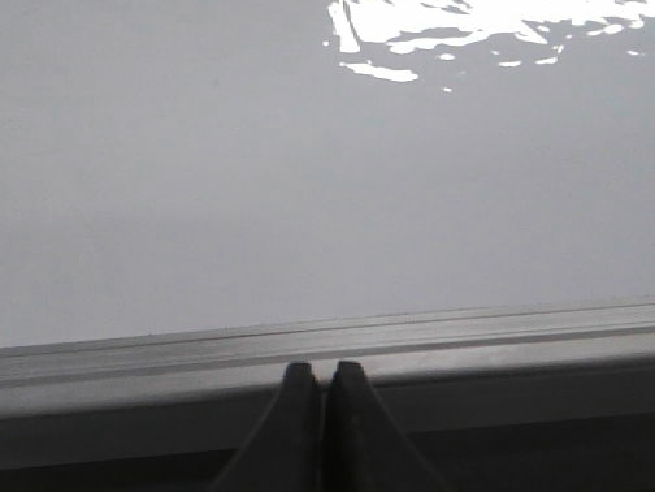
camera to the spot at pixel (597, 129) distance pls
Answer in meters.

0.210

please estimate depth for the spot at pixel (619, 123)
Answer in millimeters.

210

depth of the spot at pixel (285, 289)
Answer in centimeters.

20.2

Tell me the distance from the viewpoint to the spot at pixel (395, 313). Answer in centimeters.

20.2

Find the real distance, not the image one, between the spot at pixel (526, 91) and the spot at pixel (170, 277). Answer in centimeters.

13.1

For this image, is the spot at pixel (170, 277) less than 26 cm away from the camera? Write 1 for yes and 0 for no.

1

